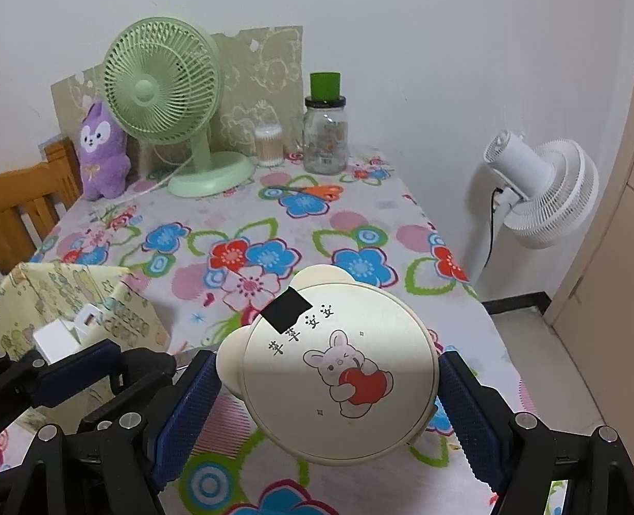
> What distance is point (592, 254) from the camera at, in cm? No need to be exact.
Roughly 86 cm.
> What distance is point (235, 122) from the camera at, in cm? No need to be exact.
Roughly 63 cm.
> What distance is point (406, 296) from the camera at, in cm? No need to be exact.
Roughly 33 cm.
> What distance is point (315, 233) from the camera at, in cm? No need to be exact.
Roughly 43 cm.
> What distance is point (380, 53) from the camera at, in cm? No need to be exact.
Roughly 56 cm.
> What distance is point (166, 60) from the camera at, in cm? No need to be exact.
Roughly 35 cm.
